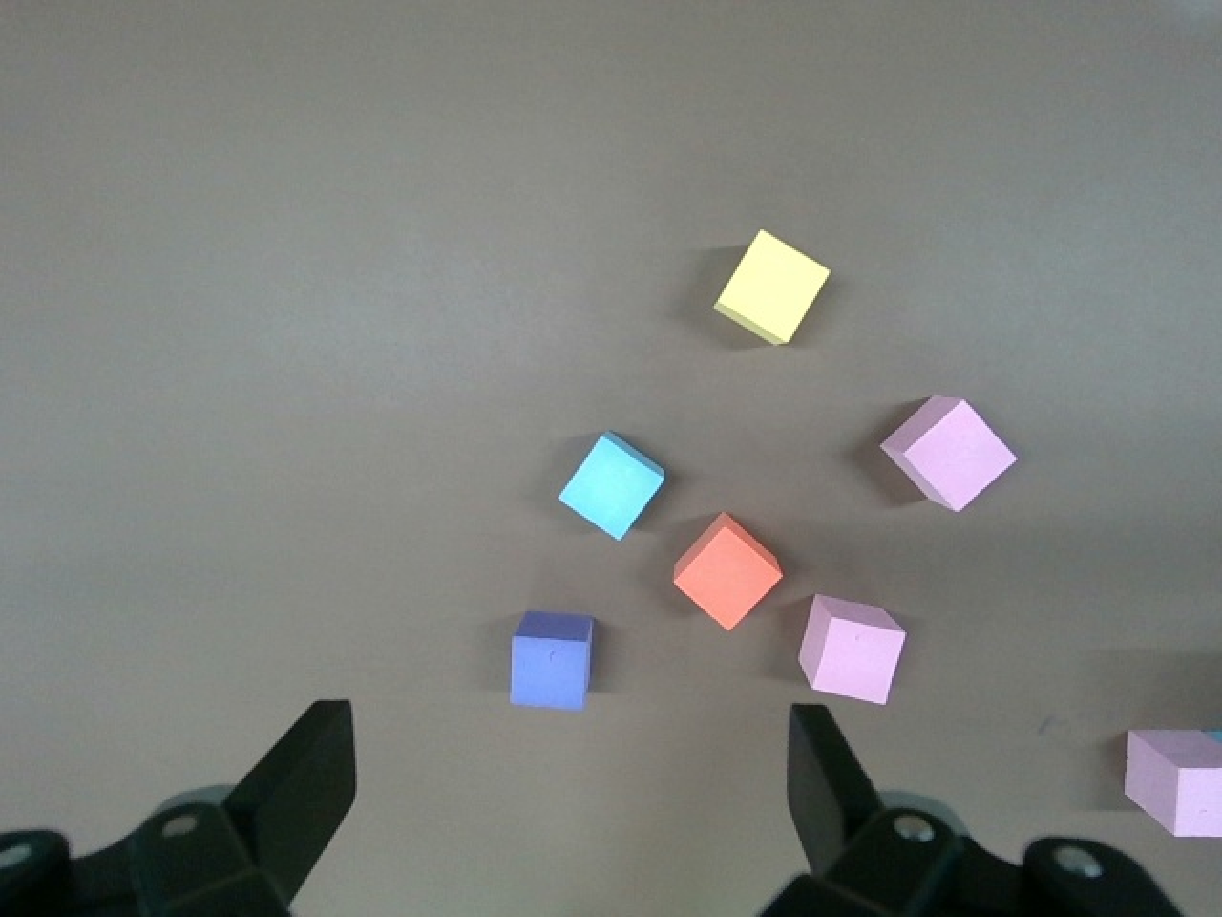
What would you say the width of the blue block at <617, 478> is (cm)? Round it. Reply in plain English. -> The real-world width of the blue block at <617, 478> is close to 6 centimeters.
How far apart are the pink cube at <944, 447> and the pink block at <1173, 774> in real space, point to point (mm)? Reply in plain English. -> The Euclidean distance from the pink cube at <944, 447> to the pink block at <1173, 774> measures 327 millimeters.
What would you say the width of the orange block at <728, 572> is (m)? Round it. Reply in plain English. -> The estimated width of the orange block at <728, 572> is 0.07 meters.
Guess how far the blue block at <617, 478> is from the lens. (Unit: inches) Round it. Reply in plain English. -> The range from the camera to the blue block at <617, 478> is 23 inches.
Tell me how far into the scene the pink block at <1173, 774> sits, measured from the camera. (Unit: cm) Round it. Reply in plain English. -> The range from the camera to the pink block at <1173, 774> is 58 centimeters.
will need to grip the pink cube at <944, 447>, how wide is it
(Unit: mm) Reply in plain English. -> The width across the pink cube at <944, 447> works out to 75 millimeters.
